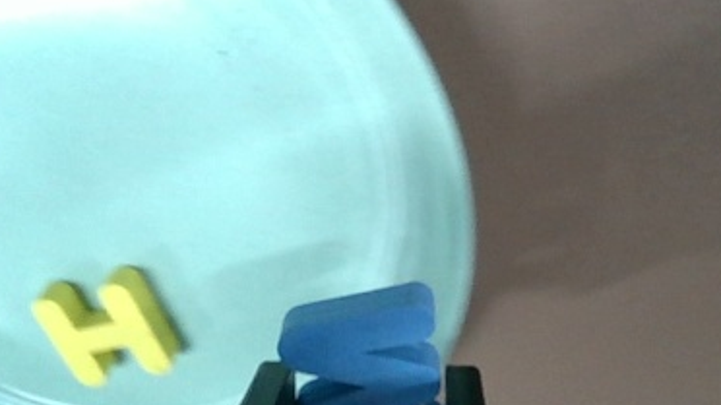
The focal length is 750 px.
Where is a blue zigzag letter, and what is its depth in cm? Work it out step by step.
Location: (361, 367)
Edges: (307, 383), (440, 367)
Size in pixels = sqrt((440 - 307)^2 + (383 - 367)^2) = 134 px
Physical size: about 2.8 cm
Distance from the camera = focal length * physical size / size in pixels = 750 * 2.8 / 134 = 15.7 cm
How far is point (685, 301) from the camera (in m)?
0.202
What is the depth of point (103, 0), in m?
0.171
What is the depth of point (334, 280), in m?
0.195
